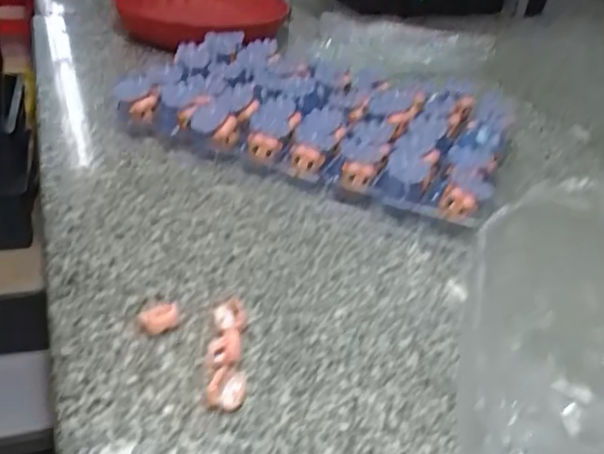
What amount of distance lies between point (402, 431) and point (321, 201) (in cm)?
24.7

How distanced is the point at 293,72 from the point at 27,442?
2.310 ft

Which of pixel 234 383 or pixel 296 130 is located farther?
pixel 296 130

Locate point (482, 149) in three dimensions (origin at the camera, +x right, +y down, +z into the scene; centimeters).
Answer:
(16.9, -7.3, 59.5)

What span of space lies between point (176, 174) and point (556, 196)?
373 millimetres

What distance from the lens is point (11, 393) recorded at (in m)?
1.360

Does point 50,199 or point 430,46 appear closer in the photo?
point 50,199

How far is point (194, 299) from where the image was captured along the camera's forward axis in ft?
1.486

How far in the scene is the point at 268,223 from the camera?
21.35 inches

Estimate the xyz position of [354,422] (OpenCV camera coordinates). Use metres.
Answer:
(0.031, 0.116, 0.376)

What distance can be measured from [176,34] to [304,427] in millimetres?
623

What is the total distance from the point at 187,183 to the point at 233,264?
0.426ft

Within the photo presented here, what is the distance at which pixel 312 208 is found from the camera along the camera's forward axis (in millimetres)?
565

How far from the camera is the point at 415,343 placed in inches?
17.23

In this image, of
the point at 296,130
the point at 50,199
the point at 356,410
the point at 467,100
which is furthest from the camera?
the point at 467,100

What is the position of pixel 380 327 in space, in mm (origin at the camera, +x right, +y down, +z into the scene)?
(55, 71, 446)

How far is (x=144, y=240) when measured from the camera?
19.84 inches

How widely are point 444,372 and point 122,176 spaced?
33.3 cm

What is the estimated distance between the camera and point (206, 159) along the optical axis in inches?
24.53

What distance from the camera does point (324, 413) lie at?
1.246ft

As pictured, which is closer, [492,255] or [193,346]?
[492,255]

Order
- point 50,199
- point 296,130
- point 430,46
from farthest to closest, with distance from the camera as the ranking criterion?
point 430,46
point 296,130
point 50,199

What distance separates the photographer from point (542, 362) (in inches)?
14.33
